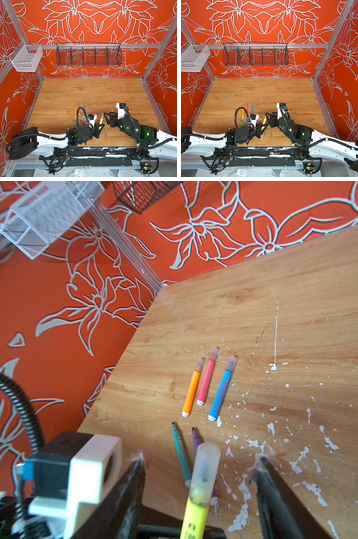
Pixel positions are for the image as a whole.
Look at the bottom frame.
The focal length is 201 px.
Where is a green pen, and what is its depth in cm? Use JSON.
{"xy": [180, 453], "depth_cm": 36.7}
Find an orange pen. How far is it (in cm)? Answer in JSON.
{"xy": [191, 395], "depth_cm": 43.5}
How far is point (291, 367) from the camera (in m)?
0.357
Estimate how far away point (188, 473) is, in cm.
34.1
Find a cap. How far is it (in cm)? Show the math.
Pixel: (205, 466)
Edge pixels: (197, 504), (210, 443)
Span in pixels = sqrt((210 - 197)^2 + (504 - 443)^2) = 62 px
True span: about 3.9 cm
Distance from the camera = focal length * true span / span in pixels = 201 * 3.9 / 62 = 12.6 cm
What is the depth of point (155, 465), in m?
0.399
